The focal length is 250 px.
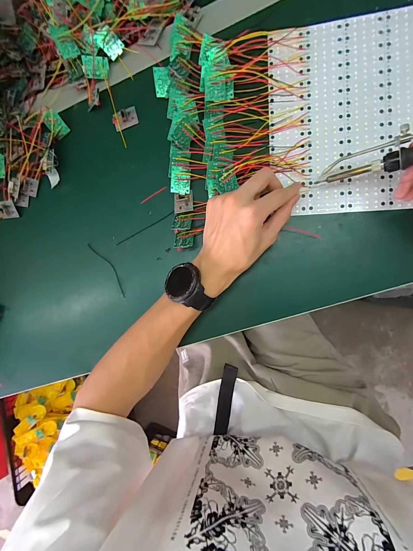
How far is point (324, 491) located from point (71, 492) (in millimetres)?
260

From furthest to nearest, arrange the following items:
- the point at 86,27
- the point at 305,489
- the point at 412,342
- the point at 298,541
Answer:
the point at 412,342 > the point at 86,27 > the point at 305,489 > the point at 298,541

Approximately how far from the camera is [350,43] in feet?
1.014

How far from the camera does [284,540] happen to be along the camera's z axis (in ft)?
0.799

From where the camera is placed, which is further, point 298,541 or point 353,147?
point 353,147

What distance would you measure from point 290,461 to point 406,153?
371mm

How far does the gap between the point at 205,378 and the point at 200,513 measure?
0.217m

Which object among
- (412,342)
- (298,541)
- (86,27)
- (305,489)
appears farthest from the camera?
(412,342)

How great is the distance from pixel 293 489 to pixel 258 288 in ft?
0.779

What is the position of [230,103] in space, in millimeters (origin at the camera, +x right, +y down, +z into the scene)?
(32, -229, 330)

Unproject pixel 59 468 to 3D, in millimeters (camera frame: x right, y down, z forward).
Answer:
(-149, 196, 253)

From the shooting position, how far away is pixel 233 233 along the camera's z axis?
10.49 inches

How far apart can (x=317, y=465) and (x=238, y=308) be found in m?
0.209

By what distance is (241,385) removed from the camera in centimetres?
43.9

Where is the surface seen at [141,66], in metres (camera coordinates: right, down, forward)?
(-0.094, -0.304, 0.361)

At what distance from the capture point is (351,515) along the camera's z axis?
245 millimetres

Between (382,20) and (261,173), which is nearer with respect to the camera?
(261,173)

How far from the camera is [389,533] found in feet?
0.738

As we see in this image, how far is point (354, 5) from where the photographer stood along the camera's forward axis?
30.5 centimetres

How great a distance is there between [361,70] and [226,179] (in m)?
0.212

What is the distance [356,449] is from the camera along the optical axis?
1.196 feet

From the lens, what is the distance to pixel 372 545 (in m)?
0.220

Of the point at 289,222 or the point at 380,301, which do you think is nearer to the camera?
the point at 289,222
